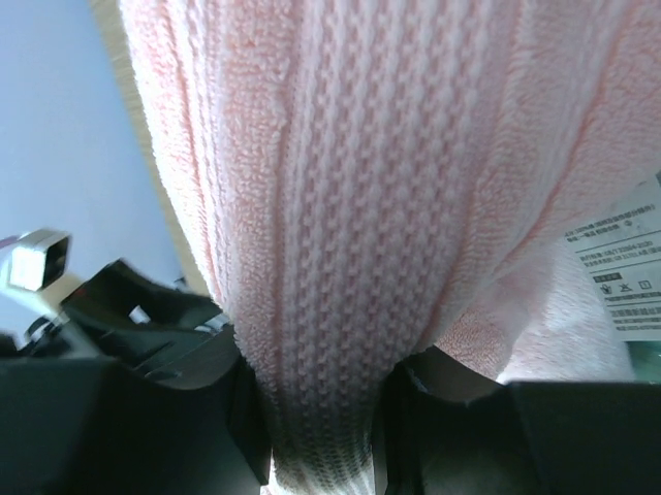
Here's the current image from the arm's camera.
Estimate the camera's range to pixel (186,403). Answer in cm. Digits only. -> 4.5
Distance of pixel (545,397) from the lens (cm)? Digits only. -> 3.3
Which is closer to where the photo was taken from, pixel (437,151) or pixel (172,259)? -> pixel (437,151)
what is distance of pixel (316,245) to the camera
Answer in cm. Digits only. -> 6.7
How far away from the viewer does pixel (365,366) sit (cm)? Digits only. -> 8.0
